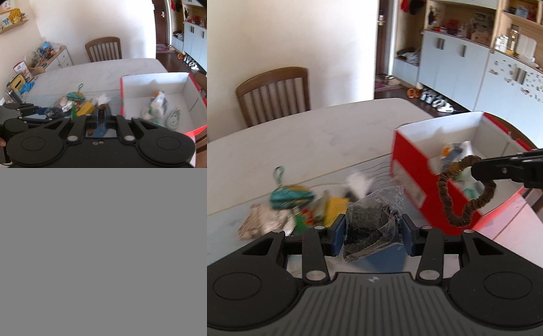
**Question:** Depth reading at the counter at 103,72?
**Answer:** 22.4 inches.

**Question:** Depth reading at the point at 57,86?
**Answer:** 23.0 inches.

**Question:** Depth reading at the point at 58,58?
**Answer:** 43.0 inches.

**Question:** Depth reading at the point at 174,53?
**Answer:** 78.1 inches.

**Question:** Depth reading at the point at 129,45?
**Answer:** 47.0 inches.

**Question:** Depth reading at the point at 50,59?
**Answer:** 40.5 inches.

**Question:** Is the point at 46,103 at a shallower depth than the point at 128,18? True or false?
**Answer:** True.

